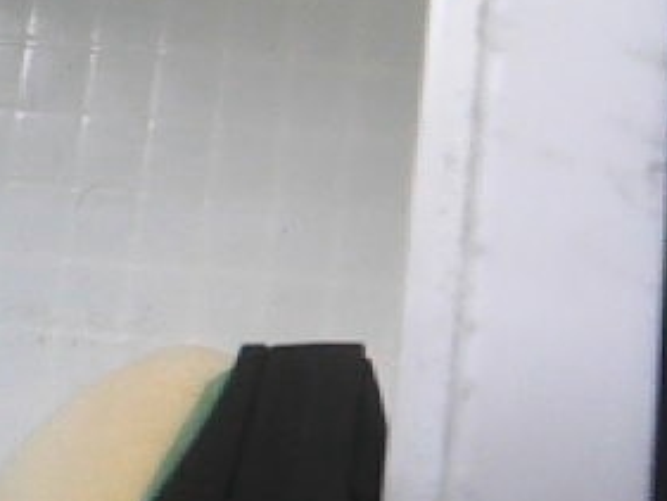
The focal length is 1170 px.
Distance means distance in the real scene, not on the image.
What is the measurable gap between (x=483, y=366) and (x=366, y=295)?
24.1cm

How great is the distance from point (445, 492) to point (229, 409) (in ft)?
0.098

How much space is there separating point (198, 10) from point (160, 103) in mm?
28

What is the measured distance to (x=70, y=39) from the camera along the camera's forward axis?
0.330m

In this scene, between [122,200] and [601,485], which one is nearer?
[601,485]

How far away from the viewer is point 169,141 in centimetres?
32.2

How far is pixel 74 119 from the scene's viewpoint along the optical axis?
32.5 centimetres

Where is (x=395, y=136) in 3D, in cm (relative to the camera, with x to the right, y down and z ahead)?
(1.7, -3.2, 32.9)

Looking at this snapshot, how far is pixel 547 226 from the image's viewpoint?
0.089 meters

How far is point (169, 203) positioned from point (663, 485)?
0.239 metres

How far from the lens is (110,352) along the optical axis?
32.3 centimetres

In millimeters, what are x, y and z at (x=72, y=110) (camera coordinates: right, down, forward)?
(-70, -38, 325)

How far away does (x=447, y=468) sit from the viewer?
8.7 centimetres

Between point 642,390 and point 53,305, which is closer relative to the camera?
point 642,390

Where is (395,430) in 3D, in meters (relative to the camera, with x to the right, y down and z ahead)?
(0.005, 0.014, 0.091)

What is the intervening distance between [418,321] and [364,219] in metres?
0.238

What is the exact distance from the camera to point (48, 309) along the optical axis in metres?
0.319

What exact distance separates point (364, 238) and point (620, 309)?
240 mm

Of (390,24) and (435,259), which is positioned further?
(390,24)

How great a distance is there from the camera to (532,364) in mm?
88

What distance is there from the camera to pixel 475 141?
9.0cm
